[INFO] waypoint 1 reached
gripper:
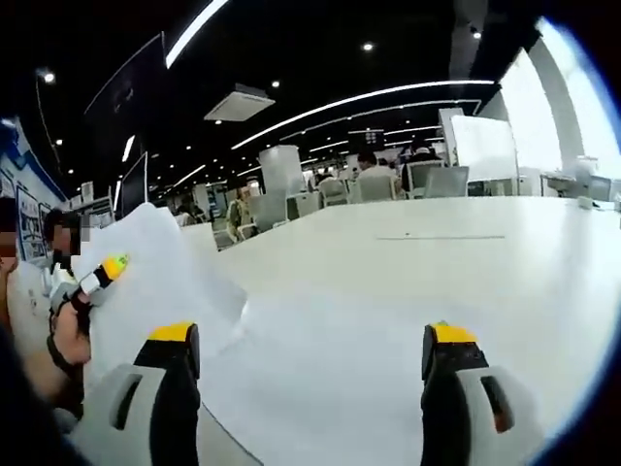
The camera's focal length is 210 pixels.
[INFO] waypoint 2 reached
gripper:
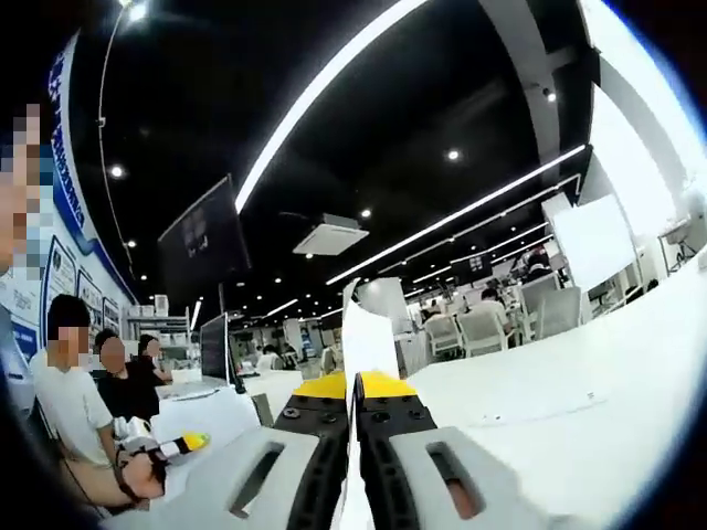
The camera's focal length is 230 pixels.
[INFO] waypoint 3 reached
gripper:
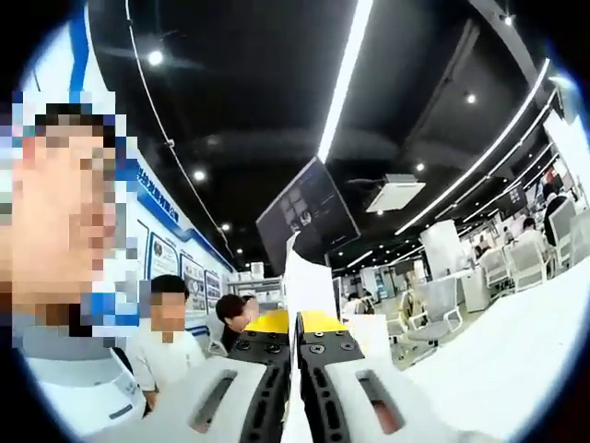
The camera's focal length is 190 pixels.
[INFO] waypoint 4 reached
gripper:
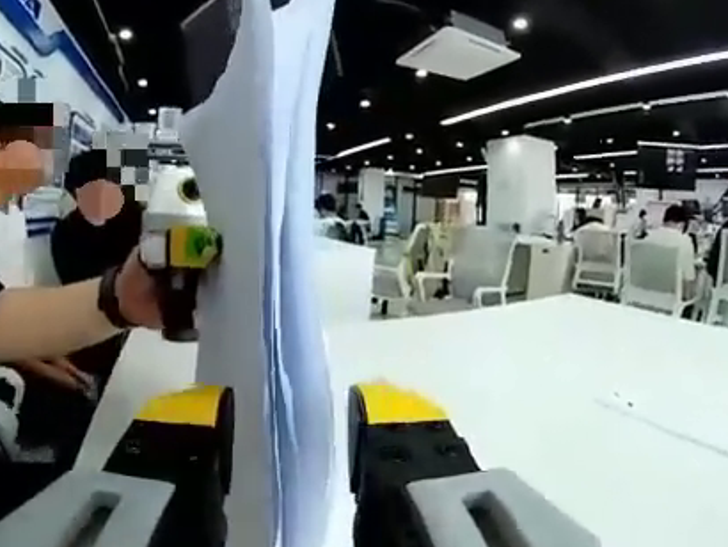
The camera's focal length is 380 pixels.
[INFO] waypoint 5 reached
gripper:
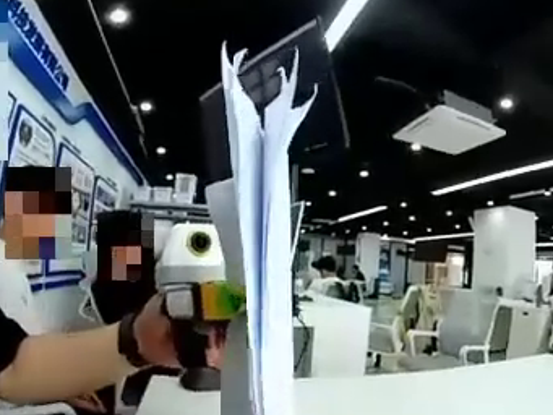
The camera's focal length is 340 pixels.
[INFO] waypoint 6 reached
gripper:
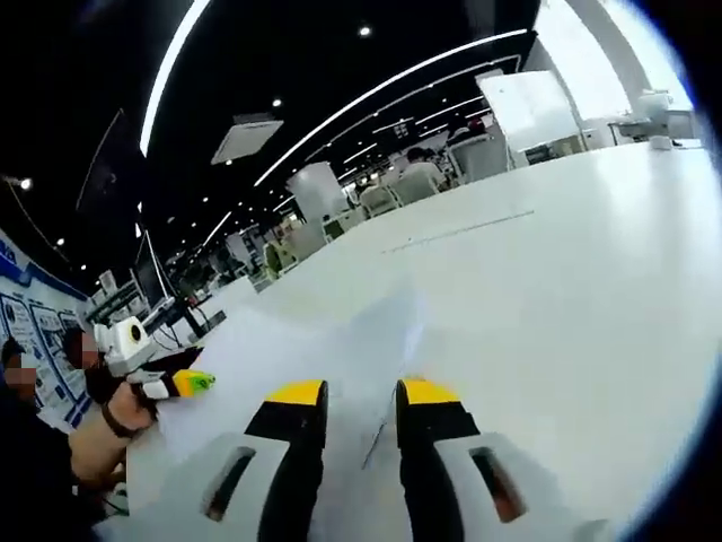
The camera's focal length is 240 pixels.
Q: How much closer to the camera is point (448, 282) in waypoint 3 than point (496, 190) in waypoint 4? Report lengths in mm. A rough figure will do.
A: 4877
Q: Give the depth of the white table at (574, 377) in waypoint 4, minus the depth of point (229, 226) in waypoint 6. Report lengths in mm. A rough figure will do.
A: -4384
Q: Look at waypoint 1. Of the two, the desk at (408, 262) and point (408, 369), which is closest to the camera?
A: point (408, 369)
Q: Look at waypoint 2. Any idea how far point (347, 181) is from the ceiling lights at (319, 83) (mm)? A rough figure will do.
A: 1700
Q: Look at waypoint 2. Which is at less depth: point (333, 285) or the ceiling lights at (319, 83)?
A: ceiling lights at (319, 83)
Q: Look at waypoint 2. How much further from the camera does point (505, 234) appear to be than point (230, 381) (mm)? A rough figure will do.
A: 4741
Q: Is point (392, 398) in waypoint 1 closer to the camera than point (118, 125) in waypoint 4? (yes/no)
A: yes
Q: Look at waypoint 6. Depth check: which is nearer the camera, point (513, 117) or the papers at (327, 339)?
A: papers at (327, 339)
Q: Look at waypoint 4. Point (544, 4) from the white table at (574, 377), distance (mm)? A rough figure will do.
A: 3331
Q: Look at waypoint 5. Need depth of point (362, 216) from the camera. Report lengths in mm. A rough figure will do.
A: 5403
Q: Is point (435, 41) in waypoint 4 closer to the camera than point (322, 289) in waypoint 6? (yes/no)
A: no
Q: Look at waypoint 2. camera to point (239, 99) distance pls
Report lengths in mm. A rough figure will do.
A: 1461
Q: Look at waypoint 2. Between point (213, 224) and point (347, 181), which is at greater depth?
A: point (347, 181)
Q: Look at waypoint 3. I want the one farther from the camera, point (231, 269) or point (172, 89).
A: point (231, 269)
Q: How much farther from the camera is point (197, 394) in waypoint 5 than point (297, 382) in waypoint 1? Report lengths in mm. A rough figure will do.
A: 375
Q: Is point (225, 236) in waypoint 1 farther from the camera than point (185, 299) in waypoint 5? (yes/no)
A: yes
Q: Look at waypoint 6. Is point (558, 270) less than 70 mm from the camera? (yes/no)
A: no
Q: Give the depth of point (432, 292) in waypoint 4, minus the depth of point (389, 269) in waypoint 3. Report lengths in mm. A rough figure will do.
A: -2675
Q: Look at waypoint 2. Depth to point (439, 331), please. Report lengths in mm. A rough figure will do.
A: 3350
